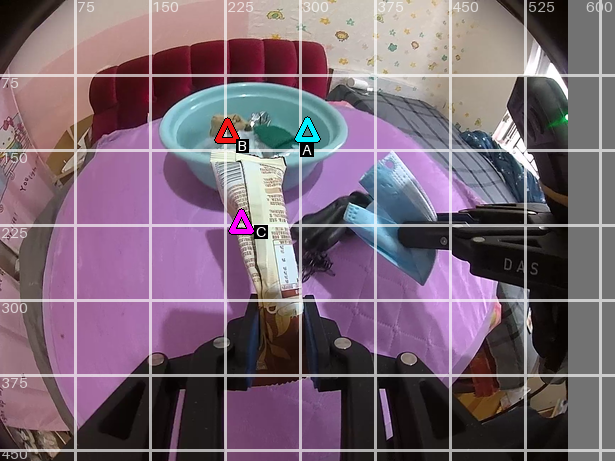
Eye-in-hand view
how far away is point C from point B 22.9 cm.
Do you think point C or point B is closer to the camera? Point C.
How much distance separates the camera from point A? 34.9 cm.
